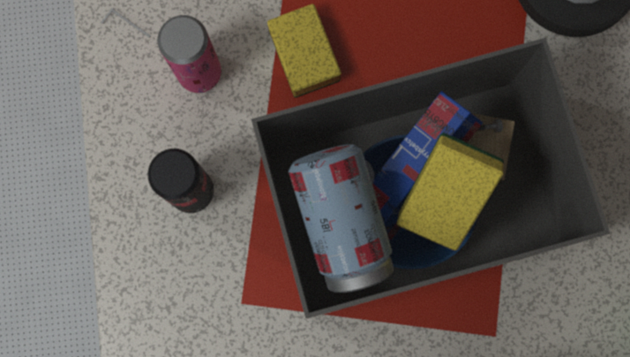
Query: What depth does the camera see the sponge near [450, 191] at? (Unit: inches) Round it. Just the number.
Result: 35
Query: The bolt near [494, 125] or the jar near [342, 218], which one's closer?
Result: jar
Query: Is the distance from the camera to point [70, 161] smaller than the distance from the camera to point [513, 40]?
Result: no
Query: From the camera, how far is point [567, 85]? (Unit: inches) Round it. Just the number.
Result: 43
Query: What's the depth of point [504, 148] in this frame? (Unit: inches) Round it. Just the number.
Result: 39
